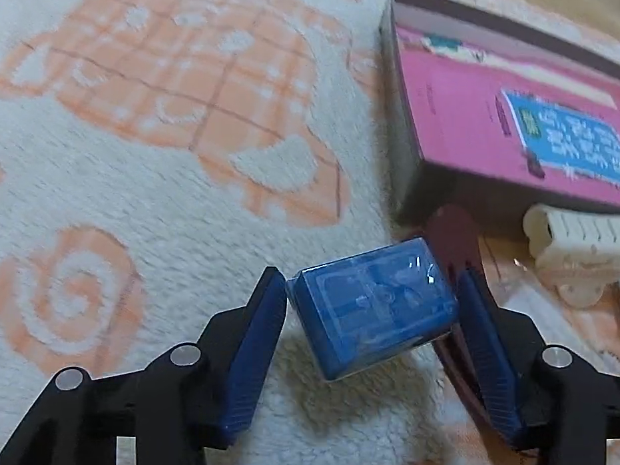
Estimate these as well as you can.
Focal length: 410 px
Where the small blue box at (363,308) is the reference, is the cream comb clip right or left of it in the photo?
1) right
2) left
1)

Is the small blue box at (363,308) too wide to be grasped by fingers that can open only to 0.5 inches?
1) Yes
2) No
1)

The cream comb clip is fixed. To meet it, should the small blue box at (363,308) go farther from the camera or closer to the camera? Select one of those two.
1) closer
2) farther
2)

